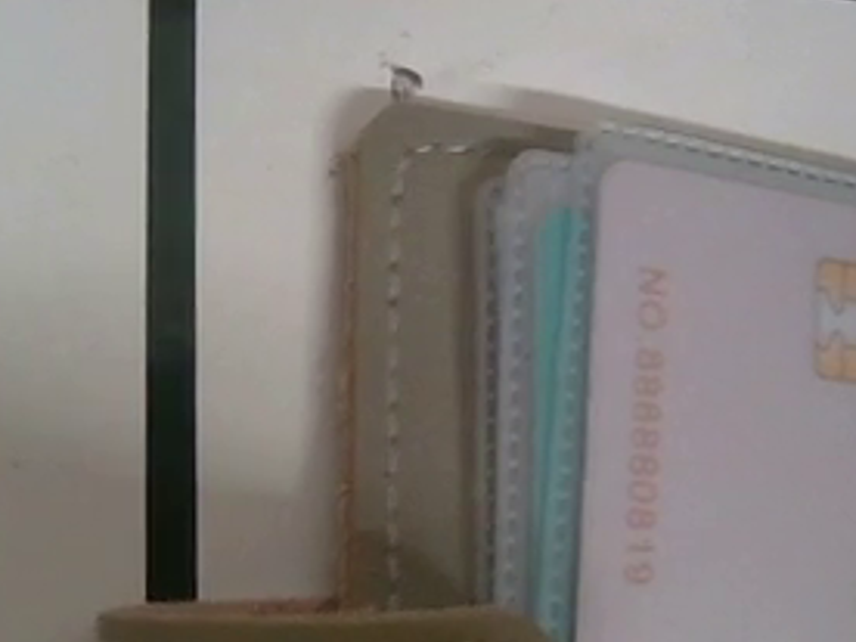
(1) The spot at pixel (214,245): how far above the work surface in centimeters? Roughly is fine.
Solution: 0 cm
